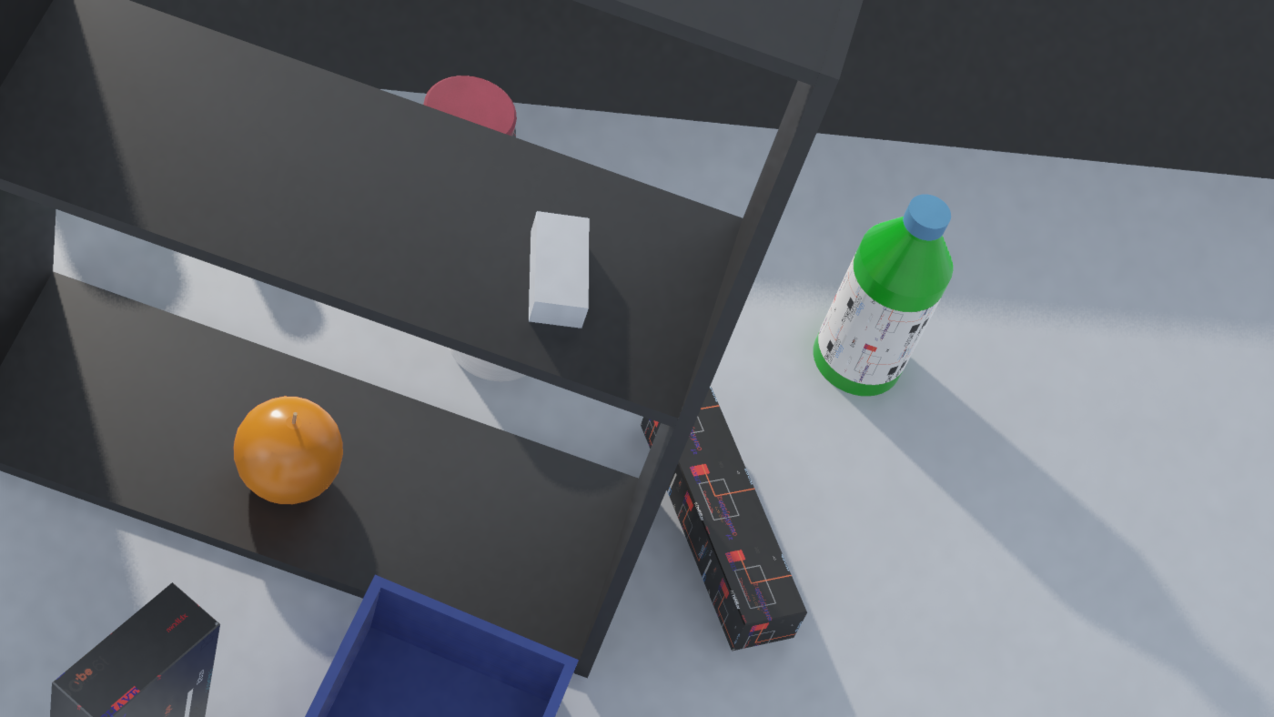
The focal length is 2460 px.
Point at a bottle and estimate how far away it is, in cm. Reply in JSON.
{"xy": [885, 299], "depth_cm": 170.2}
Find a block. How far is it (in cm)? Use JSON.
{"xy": [559, 269], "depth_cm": 138.8}
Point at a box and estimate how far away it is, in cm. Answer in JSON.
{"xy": [731, 535], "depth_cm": 164.9}
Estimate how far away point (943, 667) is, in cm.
166.8
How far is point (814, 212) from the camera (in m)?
1.884
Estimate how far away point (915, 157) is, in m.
1.941
